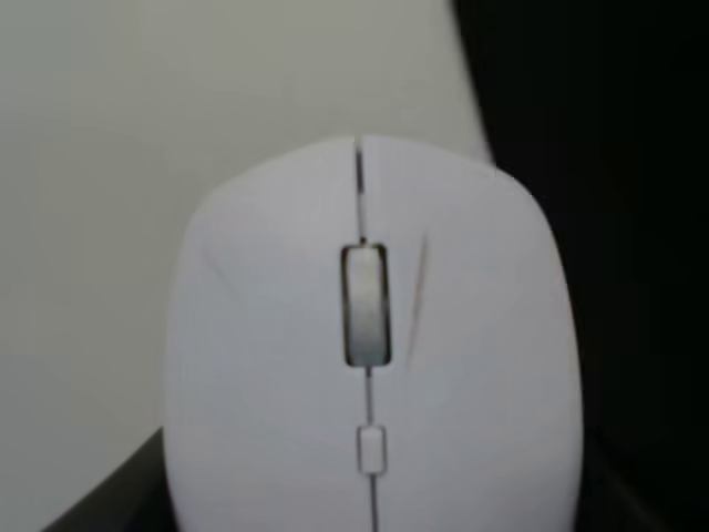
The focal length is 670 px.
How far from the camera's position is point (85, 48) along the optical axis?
0.603 feet

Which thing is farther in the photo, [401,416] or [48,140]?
[48,140]

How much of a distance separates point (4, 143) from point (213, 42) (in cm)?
6.6

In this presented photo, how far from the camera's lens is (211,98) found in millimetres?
185

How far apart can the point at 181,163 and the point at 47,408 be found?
0.09m

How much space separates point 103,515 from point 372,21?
13.6 cm

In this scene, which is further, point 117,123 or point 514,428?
point 117,123

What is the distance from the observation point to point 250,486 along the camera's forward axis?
9.4cm

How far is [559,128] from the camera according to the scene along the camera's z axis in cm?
18.0

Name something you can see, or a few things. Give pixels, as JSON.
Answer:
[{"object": "white mouse", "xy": [371, 355]}]

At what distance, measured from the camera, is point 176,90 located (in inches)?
7.28

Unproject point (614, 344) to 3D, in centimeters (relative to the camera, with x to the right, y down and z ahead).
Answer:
(7.3, 2.2, 19.2)

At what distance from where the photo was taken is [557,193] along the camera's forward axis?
0.18m

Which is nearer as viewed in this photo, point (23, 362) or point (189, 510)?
point (189, 510)

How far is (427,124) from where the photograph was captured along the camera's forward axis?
18.3 cm

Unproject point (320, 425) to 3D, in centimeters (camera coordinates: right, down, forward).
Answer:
(-0.5, 2.2, 9.4)

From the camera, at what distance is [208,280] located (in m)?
0.10

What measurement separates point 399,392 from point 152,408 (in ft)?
0.44
